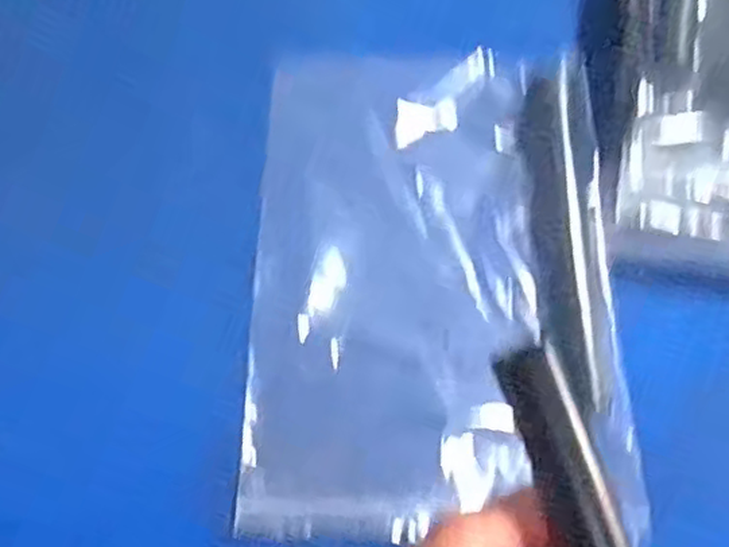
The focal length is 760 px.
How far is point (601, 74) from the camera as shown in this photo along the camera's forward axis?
0.516 m

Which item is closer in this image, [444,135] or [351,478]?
[351,478]

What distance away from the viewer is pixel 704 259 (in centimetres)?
48.2

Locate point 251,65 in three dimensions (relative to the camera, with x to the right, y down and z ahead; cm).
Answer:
(-9.8, -18.0, 65.9)

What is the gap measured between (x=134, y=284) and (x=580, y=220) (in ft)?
1.262

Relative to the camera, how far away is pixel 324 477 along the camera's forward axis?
1.385 ft

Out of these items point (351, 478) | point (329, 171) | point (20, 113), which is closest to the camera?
point (351, 478)

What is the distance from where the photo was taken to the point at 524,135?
20.27 inches

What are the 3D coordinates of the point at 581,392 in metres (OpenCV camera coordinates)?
(0.126, 0.069, 0.441)

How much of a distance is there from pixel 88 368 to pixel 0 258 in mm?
117

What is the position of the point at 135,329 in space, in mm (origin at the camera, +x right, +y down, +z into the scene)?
(-200, 49, 659)

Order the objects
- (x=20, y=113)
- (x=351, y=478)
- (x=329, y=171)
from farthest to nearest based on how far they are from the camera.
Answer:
(x=20, y=113), (x=329, y=171), (x=351, y=478)

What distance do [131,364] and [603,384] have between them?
0.411 meters

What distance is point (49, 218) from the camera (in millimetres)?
631

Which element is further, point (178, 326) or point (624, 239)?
point (178, 326)

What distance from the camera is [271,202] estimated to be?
1.620 feet

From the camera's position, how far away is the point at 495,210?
49.5cm

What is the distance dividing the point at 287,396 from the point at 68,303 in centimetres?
30.0

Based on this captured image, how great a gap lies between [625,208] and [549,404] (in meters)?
0.211

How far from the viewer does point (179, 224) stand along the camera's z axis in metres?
0.658

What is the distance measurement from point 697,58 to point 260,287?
0.297 m

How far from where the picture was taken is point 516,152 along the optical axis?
511 mm

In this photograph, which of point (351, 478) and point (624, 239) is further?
point (624, 239)
